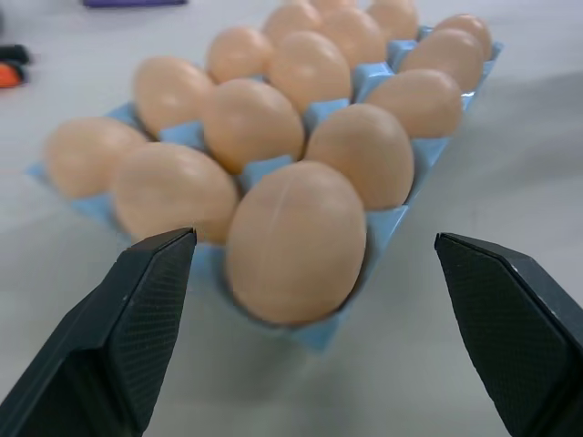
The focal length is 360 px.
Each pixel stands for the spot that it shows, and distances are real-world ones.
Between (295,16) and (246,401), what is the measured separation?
18.8 cm

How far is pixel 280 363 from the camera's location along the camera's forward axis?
4.50 inches

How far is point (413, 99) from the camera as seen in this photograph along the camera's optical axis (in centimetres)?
15.7

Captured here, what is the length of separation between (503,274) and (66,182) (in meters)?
0.15

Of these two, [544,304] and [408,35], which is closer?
[544,304]

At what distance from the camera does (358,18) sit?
19.2 centimetres

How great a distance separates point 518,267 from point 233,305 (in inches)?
2.82

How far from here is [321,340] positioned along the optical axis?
0.10 m

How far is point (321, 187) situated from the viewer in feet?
0.33

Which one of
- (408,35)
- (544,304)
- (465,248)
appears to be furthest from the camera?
(408,35)

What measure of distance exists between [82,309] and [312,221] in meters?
0.06

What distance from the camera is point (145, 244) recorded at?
81 mm

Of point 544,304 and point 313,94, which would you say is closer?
point 544,304

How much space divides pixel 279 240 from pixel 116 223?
7.8cm

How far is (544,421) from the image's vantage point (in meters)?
0.06

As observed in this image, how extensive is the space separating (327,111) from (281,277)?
0.09 metres

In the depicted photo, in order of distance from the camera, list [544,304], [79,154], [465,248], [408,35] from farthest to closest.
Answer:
1. [408,35]
2. [79,154]
3. [465,248]
4. [544,304]

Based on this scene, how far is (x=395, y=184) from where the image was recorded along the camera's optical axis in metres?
0.13

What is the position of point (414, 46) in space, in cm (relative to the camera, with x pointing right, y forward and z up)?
(6.8, 19.6, 9.6)

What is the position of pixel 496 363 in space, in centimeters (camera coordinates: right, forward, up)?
(4.2, 7.3, -3.0)

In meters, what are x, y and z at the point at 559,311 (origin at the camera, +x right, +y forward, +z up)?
(0.046, 0.061, -0.016)

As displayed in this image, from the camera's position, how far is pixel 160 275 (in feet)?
0.24

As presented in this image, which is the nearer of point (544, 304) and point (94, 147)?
point (544, 304)
